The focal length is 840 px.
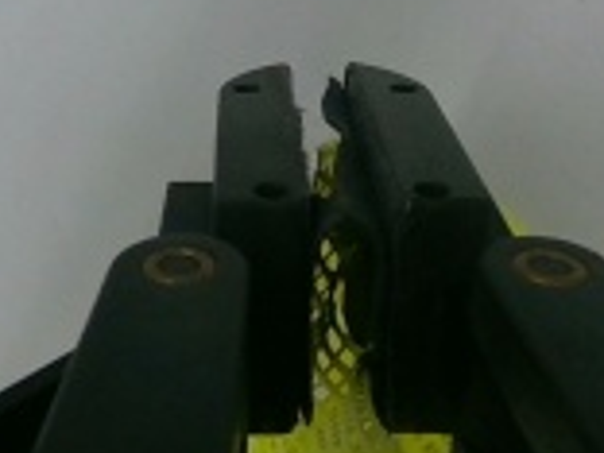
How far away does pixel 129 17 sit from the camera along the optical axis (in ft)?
0.483

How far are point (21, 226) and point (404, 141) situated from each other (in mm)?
90

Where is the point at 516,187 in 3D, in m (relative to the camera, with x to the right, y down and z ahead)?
(0.033, -0.006, 0.130)

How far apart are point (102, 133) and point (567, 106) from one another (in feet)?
0.258

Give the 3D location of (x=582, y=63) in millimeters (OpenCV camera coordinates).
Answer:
(42, -25, 127)

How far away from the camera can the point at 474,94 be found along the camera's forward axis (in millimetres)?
131

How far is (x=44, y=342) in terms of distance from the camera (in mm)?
153

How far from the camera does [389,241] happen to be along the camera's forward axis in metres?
0.083

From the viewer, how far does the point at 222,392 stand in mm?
62

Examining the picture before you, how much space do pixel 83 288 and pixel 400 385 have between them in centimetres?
8.2

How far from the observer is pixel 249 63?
14.1cm

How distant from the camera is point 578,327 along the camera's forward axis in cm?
6.9

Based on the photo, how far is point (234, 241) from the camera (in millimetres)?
83

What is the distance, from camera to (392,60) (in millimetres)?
135

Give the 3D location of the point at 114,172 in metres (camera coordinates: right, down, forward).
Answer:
(-0.034, -0.010, 0.148)

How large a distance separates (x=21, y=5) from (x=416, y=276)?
0.349 ft

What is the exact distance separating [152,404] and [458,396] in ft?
0.118
